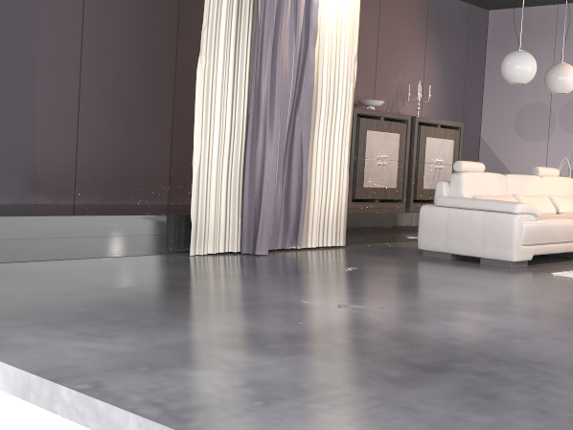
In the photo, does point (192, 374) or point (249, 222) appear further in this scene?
point (249, 222)

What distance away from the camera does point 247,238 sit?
264 inches

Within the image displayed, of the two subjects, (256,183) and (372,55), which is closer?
(256,183)

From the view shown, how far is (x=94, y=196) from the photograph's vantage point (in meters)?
7.13

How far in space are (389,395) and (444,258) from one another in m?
4.56

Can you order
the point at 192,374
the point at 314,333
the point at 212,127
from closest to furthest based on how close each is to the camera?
1. the point at 192,374
2. the point at 314,333
3. the point at 212,127

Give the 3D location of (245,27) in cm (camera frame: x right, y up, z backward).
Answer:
(-32, 147, -664)

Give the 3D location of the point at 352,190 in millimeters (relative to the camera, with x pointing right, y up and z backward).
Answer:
(702, 267, -9063)

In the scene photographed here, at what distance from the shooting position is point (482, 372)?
3.23 m

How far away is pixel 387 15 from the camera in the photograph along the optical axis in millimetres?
9925

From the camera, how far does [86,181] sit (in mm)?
7060

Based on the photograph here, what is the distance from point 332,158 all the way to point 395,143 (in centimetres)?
214

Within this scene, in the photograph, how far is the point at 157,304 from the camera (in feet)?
14.1

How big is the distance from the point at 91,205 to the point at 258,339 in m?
3.81

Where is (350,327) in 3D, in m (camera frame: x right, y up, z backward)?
(0.30, -0.52, -3.97)

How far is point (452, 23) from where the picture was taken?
10969 mm

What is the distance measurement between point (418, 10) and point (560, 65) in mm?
2826

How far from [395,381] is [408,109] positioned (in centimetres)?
771

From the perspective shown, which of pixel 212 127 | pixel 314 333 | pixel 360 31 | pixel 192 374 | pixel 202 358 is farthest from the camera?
pixel 360 31

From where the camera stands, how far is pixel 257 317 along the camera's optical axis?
4.08 meters

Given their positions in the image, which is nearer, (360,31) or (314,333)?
(314,333)

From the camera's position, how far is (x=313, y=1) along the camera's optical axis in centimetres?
699

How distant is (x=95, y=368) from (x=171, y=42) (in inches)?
201
